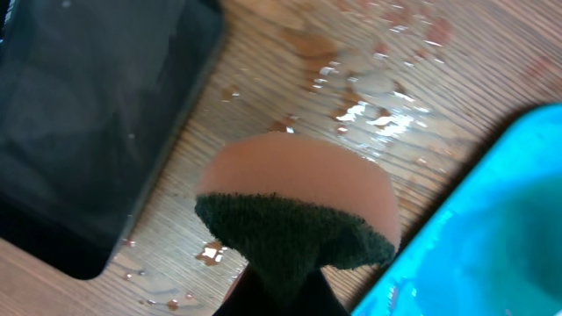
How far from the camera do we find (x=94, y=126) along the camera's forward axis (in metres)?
0.262

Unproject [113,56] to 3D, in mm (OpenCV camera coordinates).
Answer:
(-147, -90, 248)

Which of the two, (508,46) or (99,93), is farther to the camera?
(99,93)

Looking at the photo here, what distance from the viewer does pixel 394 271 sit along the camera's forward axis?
0.267 metres

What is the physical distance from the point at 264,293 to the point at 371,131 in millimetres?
208

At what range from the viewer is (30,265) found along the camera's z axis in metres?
0.302

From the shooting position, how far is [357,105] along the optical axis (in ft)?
0.799

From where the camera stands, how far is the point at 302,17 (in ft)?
0.764

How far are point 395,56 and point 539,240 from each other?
0.680ft

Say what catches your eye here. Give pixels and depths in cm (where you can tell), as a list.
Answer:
- sponge (299,202)
- black tray (80,115): 26.1 cm

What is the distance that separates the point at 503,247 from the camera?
0.254 m

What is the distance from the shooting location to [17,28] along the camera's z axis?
0.249 m

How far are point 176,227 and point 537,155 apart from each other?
327 millimetres

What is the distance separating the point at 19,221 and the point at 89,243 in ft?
0.211

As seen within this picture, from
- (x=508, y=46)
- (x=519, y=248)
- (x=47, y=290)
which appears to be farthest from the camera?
(x=47, y=290)

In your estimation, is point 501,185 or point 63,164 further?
point 63,164

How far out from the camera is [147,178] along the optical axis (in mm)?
269

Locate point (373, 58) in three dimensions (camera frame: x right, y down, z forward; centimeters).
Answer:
(7.6, -8.3, 23.5)
